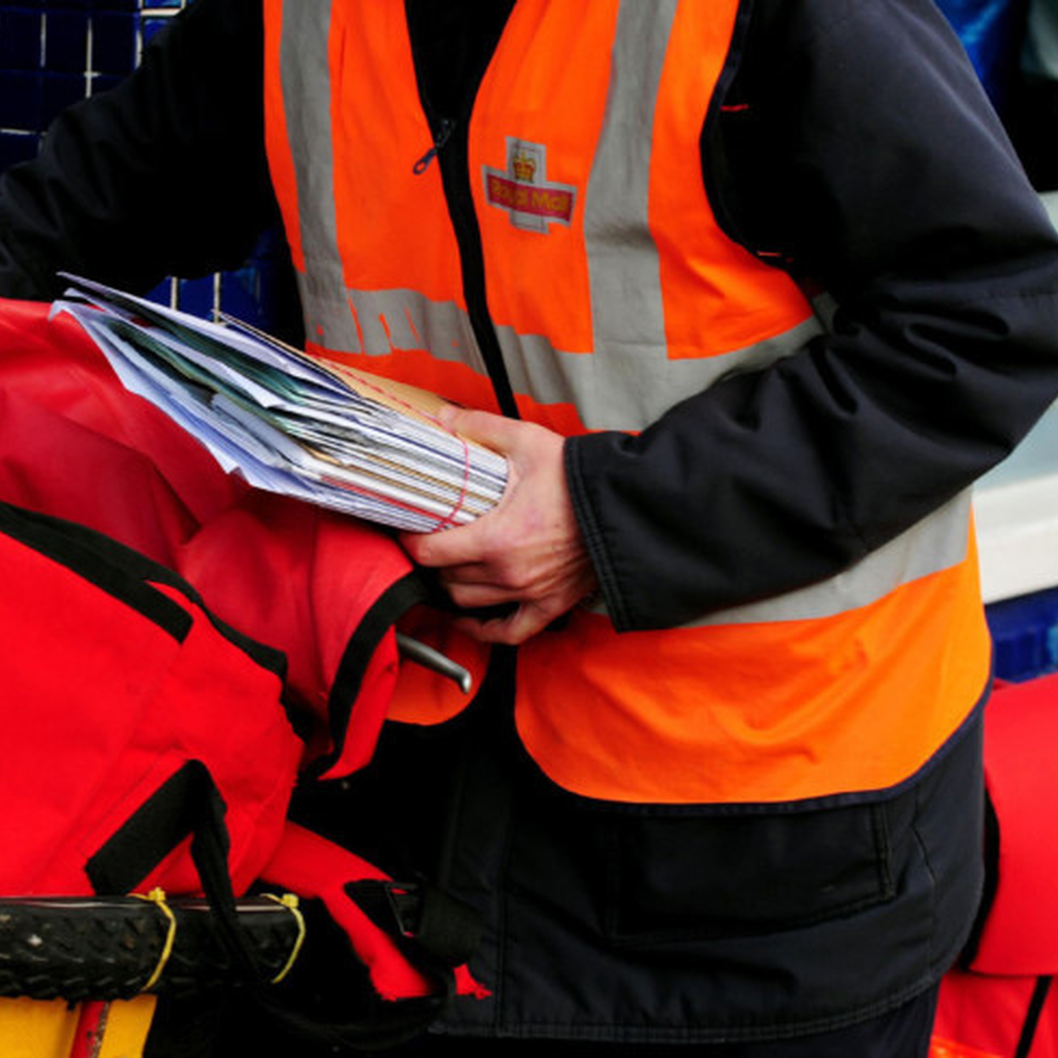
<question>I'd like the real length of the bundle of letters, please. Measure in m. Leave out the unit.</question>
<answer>0.24</answer>
